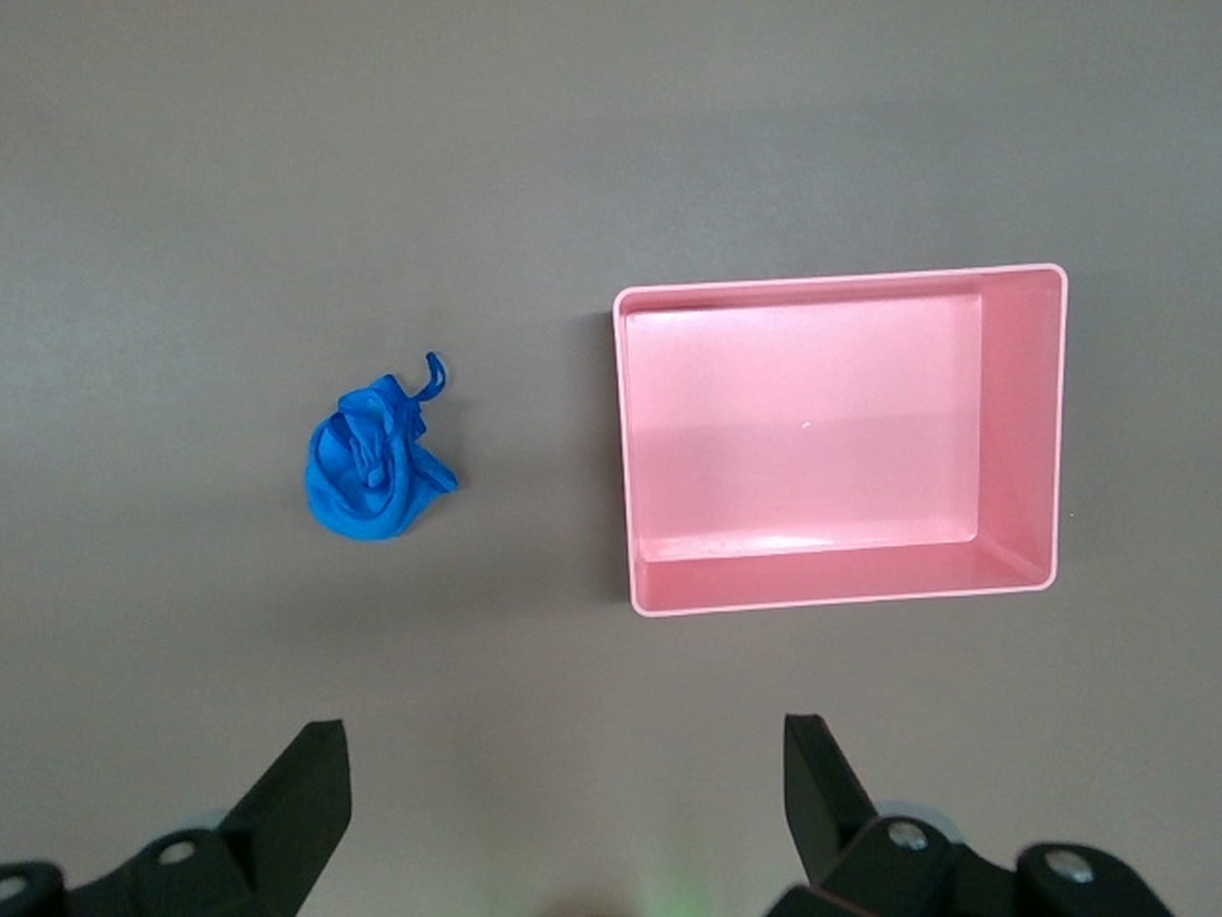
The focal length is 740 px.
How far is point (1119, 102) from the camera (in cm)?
58.2
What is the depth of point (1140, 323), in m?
0.612
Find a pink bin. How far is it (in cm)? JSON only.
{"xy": [842, 438], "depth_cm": 62.9}
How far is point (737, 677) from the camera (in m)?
0.664
